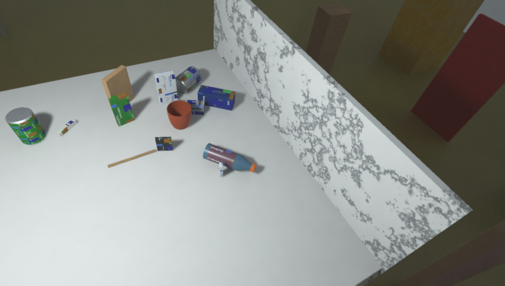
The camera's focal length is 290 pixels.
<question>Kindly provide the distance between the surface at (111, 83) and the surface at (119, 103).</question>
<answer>around 8.5 cm</answer>
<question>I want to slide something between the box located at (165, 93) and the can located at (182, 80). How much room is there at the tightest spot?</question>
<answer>around 2.6 cm</answer>
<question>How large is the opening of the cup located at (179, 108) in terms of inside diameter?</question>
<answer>around 8.3 cm</answer>
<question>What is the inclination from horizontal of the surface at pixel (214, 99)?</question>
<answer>around 90°</answer>
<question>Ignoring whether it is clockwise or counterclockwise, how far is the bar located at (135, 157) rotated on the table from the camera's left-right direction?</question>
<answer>around 30°</answer>
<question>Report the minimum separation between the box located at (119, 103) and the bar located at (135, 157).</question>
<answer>around 16.1 cm</answer>
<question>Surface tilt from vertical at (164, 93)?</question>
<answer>around 0°</answer>
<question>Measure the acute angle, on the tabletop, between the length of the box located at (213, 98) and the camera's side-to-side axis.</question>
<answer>around 10°</answer>
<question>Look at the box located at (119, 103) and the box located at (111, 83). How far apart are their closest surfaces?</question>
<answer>around 5.4 cm</answer>
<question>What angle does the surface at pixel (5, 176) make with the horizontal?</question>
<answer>around 0°</answer>
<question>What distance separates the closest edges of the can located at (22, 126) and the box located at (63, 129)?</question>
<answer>around 3.7 cm</answer>
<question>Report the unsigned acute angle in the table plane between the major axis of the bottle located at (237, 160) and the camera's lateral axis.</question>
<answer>around 21°</answer>
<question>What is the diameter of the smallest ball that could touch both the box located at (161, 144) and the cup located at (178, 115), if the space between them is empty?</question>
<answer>around 8.0 cm</answer>
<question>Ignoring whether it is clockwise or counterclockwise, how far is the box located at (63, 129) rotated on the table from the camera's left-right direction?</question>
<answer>around 68°</answer>
